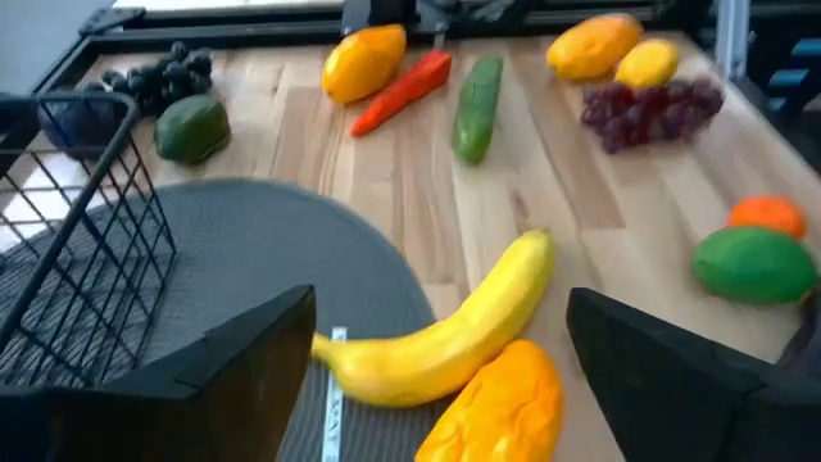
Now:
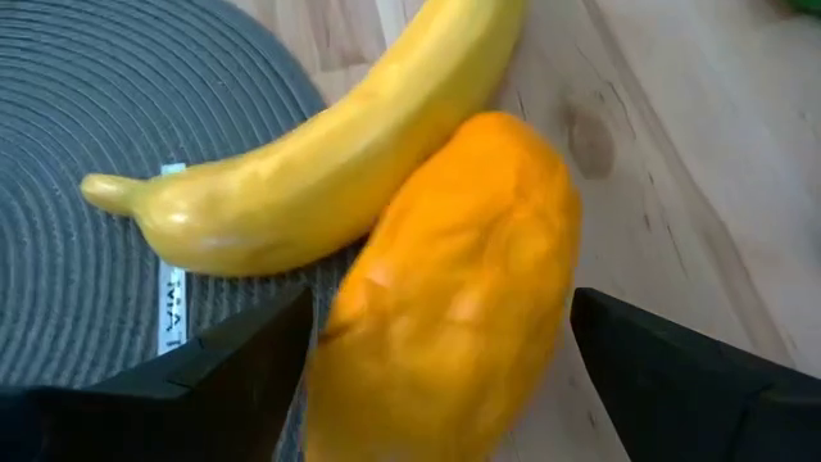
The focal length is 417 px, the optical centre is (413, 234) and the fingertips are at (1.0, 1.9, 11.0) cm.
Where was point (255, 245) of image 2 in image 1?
[397, 392]
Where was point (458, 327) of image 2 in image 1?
[500, 455]
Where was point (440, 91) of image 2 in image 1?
[500, 326]
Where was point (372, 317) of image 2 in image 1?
[458, 441]
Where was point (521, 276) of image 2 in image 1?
[531, 435]
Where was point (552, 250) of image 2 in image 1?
[547, 424]
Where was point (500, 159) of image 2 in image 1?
[527, 371]
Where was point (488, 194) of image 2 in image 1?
[520, 389]
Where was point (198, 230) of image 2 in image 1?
[371, 378]
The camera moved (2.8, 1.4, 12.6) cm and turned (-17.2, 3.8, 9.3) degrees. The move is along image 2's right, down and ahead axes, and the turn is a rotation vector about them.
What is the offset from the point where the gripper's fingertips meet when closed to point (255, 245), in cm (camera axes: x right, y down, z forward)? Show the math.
Same point in image 1: (397, 392)
Lens distortion: small
With the camera's turn undone = (397, 392) rotated by (17.2, -3.8, -9.3) degrees = (385, 263)
Disparity in x = 385 - 255 = 130 px
Pixels from centre = 385 - 413 = -28 px
Depth = (focal length · move right - pixels from centre · move ahead) / disparity = (417 · 2.8 - (-28) · 12.6) / 130 = (1167.6 - (-352.8)) / 130 = 1520.4 / 130 = 11.7 cm
Right of the camera = (x - centre x) · depth / focal length = (255 - 413) · 11.7 / 417 = -4.4 cm
Down from the camera = (y - centre y) · depth / focal length = (245 - 234) · 11.7 / 417 = 0.3 cm
Offset = (right, down, depth) - fingertips = (-4.4, 0.3, 11.7) - (1.0, 1.9, 11.0) = (-5.4, -1.6, 0.7) cm
Would the fingertips close on that exact spot? no
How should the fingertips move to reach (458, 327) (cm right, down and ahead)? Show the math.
Same point in image 1: (500, 455)
Lens distortion: small, but the point shifts too little to triangulate reliably
Estimated depth ≈ 8.6 cm
Right of the camera = (x - centre x) · depth / focal length = (458 - 413) · 8.6 / 417 = 0.9 cm
Down from the camera = (y - centre y) · depth / focal length = (327 - 234) · 8.6 / 417 = 1.9 cm
Offset = (right, down, depth) - fingertips = (0.9, 1.9, 8.6) - (1.0, 1.9, 11.0) = (-0.1, 0.0, -2.4) cm
Would the fingertips close on that exact spot? yes
